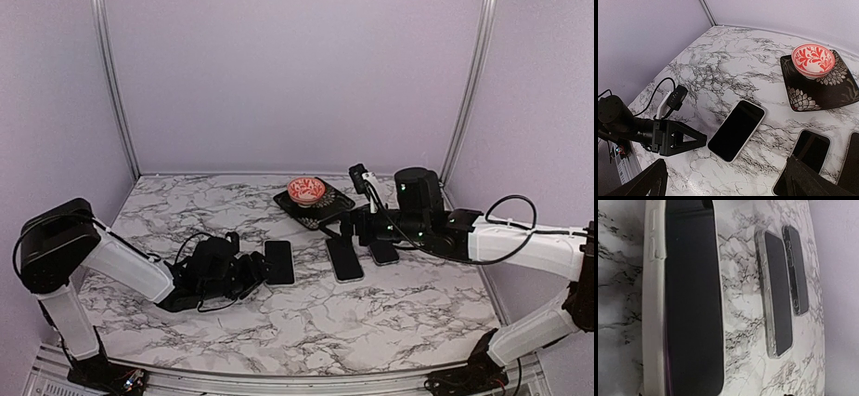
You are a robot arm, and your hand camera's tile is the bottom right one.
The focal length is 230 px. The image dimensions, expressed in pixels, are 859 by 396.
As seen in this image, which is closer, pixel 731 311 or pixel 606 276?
pixel 606 276

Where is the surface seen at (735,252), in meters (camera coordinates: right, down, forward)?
(0.007, -0.043, 0.214)

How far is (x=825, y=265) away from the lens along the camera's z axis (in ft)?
2.285

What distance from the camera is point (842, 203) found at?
679 mm

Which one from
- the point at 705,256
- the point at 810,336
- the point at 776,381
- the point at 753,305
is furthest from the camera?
the point at 810,336

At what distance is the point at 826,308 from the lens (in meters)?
0.680

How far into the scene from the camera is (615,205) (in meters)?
0.108

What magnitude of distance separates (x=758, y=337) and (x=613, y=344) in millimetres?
162

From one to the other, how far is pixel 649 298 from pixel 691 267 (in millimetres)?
34

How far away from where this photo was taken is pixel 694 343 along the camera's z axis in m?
0.114

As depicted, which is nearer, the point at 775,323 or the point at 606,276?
the point at 606,276

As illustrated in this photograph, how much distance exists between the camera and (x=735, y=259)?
212 millimetres

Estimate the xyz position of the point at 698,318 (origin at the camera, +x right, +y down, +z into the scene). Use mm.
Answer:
(-16, 11, 120)

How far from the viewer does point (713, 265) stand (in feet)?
0.492

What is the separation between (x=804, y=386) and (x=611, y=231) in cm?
39.8

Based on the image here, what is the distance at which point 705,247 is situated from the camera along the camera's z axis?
138mm

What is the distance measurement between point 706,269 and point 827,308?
0.633 metres

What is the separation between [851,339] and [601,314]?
694 millimetres

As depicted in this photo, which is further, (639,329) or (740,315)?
(740,315)

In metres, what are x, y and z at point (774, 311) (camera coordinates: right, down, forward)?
(0.050, 0.015, 0.250)

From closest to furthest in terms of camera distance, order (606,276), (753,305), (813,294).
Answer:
(606,276), (753,305), (813,294)

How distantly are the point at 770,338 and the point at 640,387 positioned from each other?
6.58 inches

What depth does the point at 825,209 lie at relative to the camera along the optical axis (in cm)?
71.1
